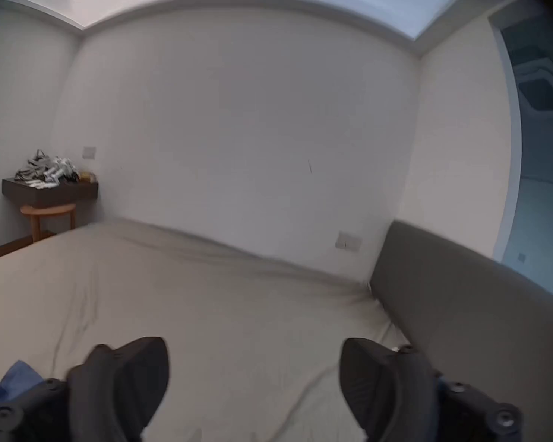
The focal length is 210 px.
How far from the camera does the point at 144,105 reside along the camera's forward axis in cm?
124.7

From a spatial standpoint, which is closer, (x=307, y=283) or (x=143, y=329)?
(x=143, y=329)

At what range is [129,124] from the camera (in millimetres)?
1271

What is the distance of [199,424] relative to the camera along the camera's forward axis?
0.28m

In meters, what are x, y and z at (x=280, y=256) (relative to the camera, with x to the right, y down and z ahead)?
(0.028, 0.242, 1.426)

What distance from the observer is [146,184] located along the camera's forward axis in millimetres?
1353

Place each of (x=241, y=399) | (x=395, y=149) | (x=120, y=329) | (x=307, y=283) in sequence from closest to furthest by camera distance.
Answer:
(x=241, y=399), (x=120, y=329), (x=307, y=283), (x=395, y=149)

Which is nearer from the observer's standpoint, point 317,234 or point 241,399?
point 241,399

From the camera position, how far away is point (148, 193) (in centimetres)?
136.4

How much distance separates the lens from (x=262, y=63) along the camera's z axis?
47.54 inches

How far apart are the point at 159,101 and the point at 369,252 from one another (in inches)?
73.38

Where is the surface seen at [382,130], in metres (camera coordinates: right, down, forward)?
(0.735, -0.636, 1.277)

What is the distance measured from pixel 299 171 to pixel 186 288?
0.96m

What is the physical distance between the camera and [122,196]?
136.7cm

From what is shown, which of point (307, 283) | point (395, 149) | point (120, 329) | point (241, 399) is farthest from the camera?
point (395, 149)

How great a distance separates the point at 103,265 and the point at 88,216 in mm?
1152

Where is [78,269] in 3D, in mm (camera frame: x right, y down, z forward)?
(-845, 181, 618)

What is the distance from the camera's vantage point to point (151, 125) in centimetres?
127.8

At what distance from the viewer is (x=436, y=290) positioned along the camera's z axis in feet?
2.45

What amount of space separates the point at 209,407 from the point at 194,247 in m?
0.99

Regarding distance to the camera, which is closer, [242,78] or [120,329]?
[120,329]

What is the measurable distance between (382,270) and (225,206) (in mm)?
1128

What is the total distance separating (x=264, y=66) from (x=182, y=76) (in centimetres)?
58.7
